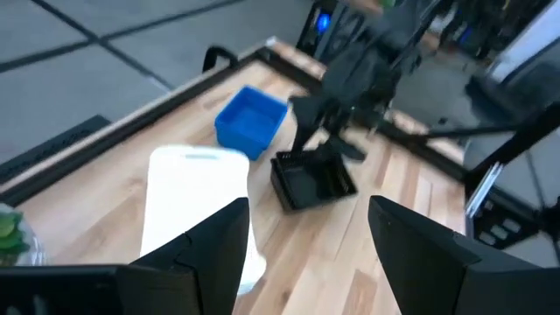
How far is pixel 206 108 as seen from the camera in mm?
661

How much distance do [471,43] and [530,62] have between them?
80.3 cm

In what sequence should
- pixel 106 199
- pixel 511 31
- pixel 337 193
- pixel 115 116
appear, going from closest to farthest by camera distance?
1. pixel 106 199
2. pixel 337 193
3. pixel 115 116
4. pixel 511 31

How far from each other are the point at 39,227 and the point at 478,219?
1.059 m

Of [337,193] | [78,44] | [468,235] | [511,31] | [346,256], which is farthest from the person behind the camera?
[511,31]

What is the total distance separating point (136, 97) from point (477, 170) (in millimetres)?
1744

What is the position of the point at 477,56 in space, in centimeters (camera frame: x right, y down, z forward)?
(144.5, -77.2, 208.2)

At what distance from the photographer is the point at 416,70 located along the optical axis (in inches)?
136.21

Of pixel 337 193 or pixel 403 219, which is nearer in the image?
pixel 403 219

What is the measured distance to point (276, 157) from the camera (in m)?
0.549

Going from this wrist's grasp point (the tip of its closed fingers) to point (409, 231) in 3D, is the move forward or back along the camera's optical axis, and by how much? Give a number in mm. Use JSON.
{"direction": "back", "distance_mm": 33}

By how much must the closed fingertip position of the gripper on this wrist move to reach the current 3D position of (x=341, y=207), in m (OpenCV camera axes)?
(0.116, 0.083, 0.499)

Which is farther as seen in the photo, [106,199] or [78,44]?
[78,44]

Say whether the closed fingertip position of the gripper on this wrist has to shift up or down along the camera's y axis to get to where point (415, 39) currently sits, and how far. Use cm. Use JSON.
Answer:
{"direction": "up", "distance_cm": 20.6}

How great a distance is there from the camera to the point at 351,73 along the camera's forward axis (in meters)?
0.397

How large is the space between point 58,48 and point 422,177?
2.158m

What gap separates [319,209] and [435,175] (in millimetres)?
436

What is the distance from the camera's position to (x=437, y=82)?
3.407 meters

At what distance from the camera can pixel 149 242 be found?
0.330m

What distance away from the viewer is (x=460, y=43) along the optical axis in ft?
7.007

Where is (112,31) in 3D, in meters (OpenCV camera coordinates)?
(-1.237, -0.939, 2.035)

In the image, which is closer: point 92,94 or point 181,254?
point 181,254

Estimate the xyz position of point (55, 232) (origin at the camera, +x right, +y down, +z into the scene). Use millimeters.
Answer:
(-319, 101, 393)

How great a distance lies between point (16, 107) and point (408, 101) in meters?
2.973

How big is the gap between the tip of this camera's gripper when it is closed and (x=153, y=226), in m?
0.289

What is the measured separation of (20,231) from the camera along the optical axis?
0.276 m

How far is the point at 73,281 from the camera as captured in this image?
0.035 metres
